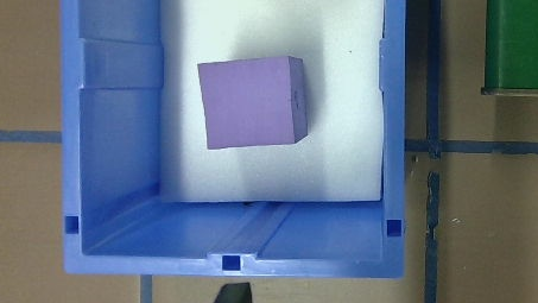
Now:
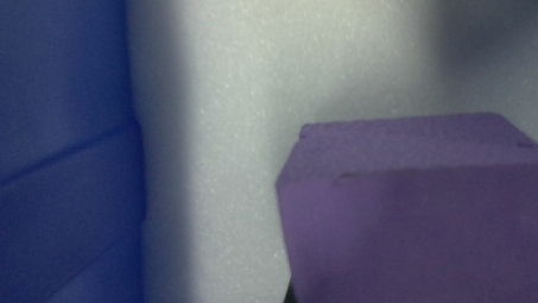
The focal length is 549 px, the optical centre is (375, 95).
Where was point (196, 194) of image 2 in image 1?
[185, 76]
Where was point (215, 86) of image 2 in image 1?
[195, 30]
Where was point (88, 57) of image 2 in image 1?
[145, 12]
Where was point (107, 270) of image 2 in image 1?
[147, 97]
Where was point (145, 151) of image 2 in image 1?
[165, 57]
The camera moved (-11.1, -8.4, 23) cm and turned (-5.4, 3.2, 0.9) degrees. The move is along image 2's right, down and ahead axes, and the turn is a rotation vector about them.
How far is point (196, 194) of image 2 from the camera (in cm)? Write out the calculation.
In image 1: (185, 76)
Lens distortion: small
Corrected for the turn = (185, 76) rotated by (5.4, -3.2, -0.9) degrees = (148, 26)
Shift in y = 26 − 194 = -168 px
Pixels from centre = 26 − 95 = -69 px
Depth = (focal length × move down − pixels from centre × move ahead) / shift = (549 × (-8.4) − (-69) × 23) / (-168) = (-4611.6 − (-1587)) / (-168) = -3024.6 / (-168) = 18.0 cm
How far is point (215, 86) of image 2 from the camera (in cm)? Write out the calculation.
In image 1: (195, 30)
Lens distortion: small
Corrected for the turn = (195, 30) rotated by (5.4, -3.2, -0.9) degrees = (156, -22)
Shift in y = -22 − 86 = -108 px
Pixels from centre = -22 − 95 = -117 px
Depth = (focal length × move down − pixels from centre × move ahead) / shift = (549 × (-8.4) − (-117) × 23) / (-108) = (-4611.6 − (-2691)) / (-108) = -1920.6 / (-108) = 17.8 cm
